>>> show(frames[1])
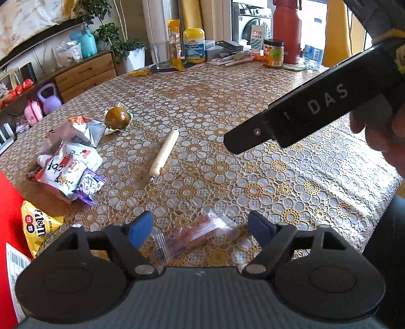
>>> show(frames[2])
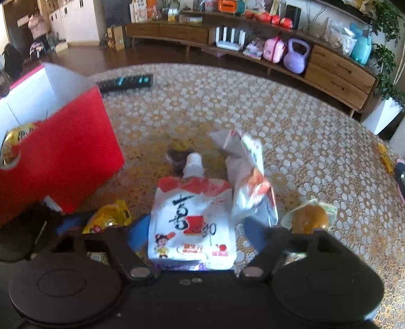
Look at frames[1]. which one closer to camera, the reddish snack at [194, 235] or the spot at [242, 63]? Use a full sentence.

Weighing the reddish snack at [194, 235] against the spot at [242, 63] for camera distance, the nearer is the reddish snack at [194, 235].

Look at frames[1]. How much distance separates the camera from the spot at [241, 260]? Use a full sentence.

As far as I can tell, the spot at [241, 260] is 0.137 m from the camera.

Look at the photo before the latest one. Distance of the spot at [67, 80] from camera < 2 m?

Yes

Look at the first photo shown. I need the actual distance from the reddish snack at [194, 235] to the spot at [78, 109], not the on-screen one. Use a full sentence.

Taking depth into account, the reddish snack at [194, 235] and the spot at [78, 109] are 0.412 m apart.

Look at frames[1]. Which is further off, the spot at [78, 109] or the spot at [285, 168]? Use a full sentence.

For the spot at [78, 109] versus the spot at [285, 168], the deeper object is the spot at [78, 109].

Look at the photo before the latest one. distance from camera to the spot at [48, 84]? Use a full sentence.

The distance between the lens and the spot at [48, 84] is 1.004 m.

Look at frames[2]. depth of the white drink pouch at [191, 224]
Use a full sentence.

The distance between the camera and the white drink pouch at [191, 224] comes out to 0.147 m.

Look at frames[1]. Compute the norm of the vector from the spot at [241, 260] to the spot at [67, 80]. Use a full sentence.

The distance of the spot at [241, 260] from the spot at [67, 80] is about 1.597 m.

